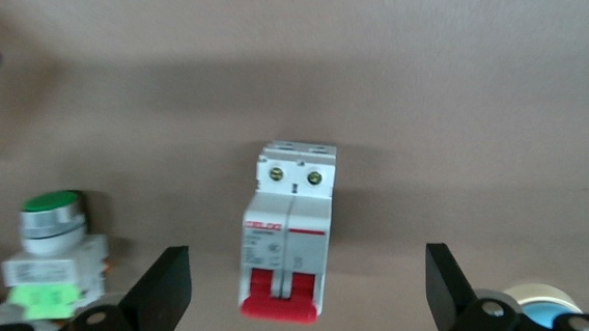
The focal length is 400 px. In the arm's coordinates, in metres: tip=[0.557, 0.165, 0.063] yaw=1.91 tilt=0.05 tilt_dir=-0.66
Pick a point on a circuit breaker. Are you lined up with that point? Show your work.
Circuit breaker: at (288, 229)
Going straight down, the gripper lands at: (308, 246)
Offset right in the image ≈ -0.008 m
Offset up in the image ≈ 0.007 m
Image right, in the arm's axes = (cos(yaw), sin(yaw)) = (cos(1.91), sin(1.91)) = (-0.333, 0.943)
Image up, in the arm's axes = (-sin(yaw), cos(yaw)) = (-0.943, -0.333)
Move = offset right × image right + offset up × image up = -0.008 × (-0.333, 0.943) + 0.007 × (-0.943, -0.333) = (-0.004, -0.010) m
Goal = tip + move = (0.557, 0.165) + (-0.004, -0.010) = (0.553, 0.155) m
Distance to move = √((-0.004)² + (-0.010)²) = 0.011 m
Lined up (within 0.02 m)? 0.011 < 0.02, so yes
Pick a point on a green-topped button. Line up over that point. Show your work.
Green-topped button: at (50, 256)
Going straight down, the gripper lands at: (308, 246)
Offset right in the image ≈ -0.143 m
Offset up in the image ≈ -0.026 m
Image right, in the arm's axes = (cos(yaw), sin(yaw)) = (cos(1.91), sin(1.91)) = (-0.333, 0.943)
Image up, in the arm's axes = (-sin(yaw), cos(yaw)) = (-0.943, -0.333)
Move = offset right × image right + offset up × image up = -0.143 × (-0.333, 0.943) + (-0.026) × (-0.943, -0.333) = (0.072, -0.126) m
Goal = tip + move = (0.557, 0.165) + (0.072, -0.126) = (0.629, 0.039) m
Distance to move = √(0.072² + (-0.126)²) = 0.145 m
Lined up already (within 0.02 m)? 0.145 ≥ 0.02, so no
